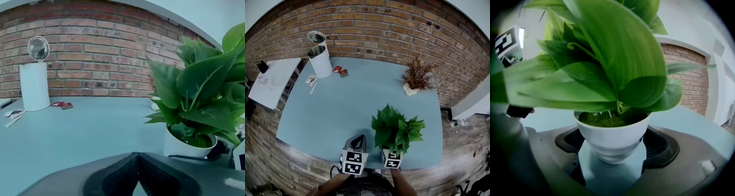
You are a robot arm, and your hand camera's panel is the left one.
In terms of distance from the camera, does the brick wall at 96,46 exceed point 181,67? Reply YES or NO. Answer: NO
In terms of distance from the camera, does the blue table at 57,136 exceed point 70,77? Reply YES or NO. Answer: NO
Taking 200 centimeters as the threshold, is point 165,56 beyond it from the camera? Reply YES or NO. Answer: NO
